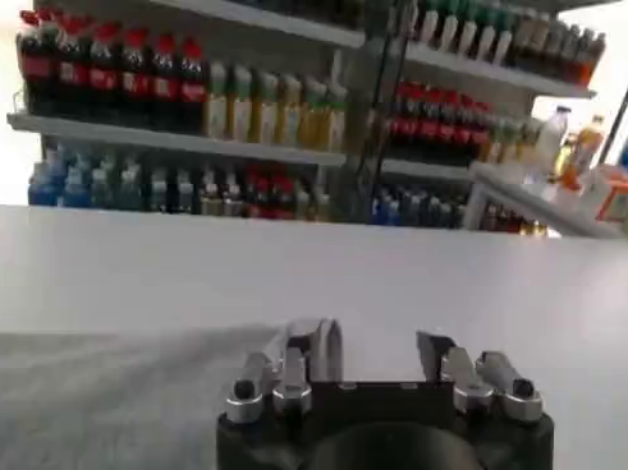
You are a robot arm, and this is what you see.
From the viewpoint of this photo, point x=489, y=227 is 160.5 centimeters away.
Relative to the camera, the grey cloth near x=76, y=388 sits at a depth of 27.2 centimeters.
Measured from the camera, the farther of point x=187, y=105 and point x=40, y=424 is point x=187, y=105.
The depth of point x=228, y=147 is 124.0 centimeters.
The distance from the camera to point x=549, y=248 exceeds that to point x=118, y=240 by 21.7 centimeters.
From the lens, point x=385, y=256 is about 53.1 centimeters away.
